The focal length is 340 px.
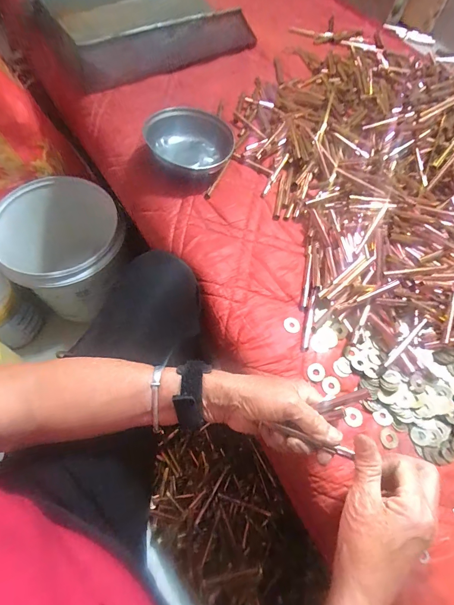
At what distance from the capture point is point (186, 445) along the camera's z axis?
68.9cm

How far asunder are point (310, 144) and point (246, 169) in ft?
0.371

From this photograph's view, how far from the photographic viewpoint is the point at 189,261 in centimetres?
48.3

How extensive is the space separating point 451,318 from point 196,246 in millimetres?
354

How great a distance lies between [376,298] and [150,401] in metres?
0.315

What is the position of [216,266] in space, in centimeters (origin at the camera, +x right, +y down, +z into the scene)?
(-1.5, -5.1, 47.7)

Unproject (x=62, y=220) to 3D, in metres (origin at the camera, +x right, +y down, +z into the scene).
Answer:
(-0.438, -0.219, 0.894)

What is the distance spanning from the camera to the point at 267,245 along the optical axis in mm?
515

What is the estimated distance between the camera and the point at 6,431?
0.971 ft

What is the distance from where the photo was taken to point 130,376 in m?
0.341

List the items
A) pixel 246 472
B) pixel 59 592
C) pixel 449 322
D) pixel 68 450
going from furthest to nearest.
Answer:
pixel 246 472, pixel 449 322, pixel 68 450, pixel 59 592

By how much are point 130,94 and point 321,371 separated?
67.8 cm

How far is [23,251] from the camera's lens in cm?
93.1

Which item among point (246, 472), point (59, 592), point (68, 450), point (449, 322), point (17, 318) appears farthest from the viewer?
point (17, 318)

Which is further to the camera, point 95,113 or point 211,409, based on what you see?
point 95,113

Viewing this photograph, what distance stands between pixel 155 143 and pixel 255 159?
0.562ft

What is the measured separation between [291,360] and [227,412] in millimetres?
126

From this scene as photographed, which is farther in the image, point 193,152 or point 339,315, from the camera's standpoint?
point 193,152

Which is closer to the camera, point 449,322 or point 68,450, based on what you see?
point 68,450

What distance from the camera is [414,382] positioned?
414mm

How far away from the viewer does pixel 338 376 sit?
1.388 feet

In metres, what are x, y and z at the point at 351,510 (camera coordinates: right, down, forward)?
(0.102, 0.170, 0.275)

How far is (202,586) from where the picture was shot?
0.580m
